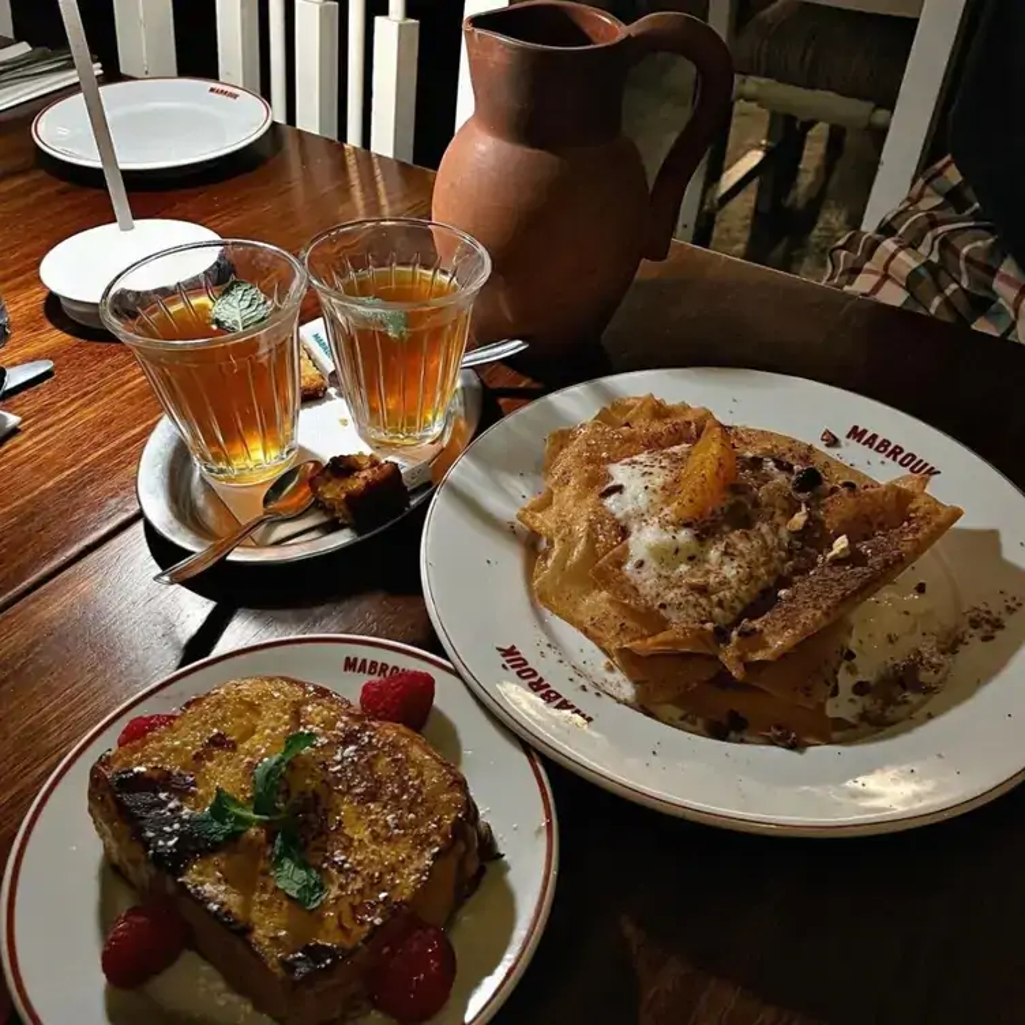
The mint sprig garnish located at [267, 817] lies at roughly 505 mm from the camera.
The distance from the camera to the layered crispy pastry located at [720, 559] is 610 mm.
The range from the camera to the round metal tray located at [316, 440] is 712 mm.
The clear drinking glass located at [217, 348] sits 640 mm from the camera.
The distance of the layered crispy pastry located at [720, 559] from the french toast slice located at [345, 833] is about 190 mm.
The french toast slice located at [345, 833] has a depth from the camera of 512 mm.
Between the point at [841, 758] and the point at [768, 346], the greater distance from the camera belongs to the point at [768, 346].
